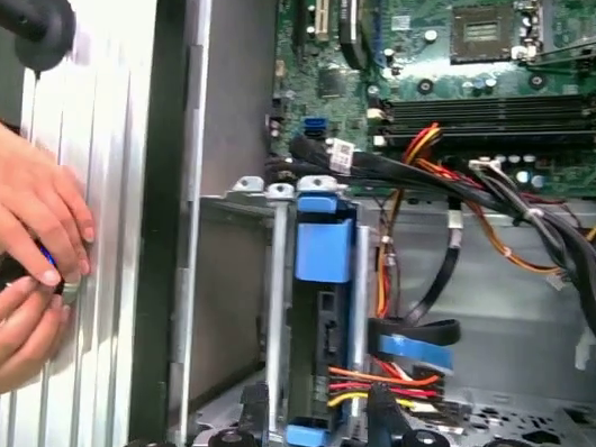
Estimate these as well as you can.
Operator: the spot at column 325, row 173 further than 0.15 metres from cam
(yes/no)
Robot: Yes.
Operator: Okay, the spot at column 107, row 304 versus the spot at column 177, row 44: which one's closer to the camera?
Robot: The spot at column 177, row 44.
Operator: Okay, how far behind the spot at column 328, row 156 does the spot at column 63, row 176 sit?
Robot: Roughly 0.15 metres.
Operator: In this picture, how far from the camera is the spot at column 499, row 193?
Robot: Roughly 0.26 metres.
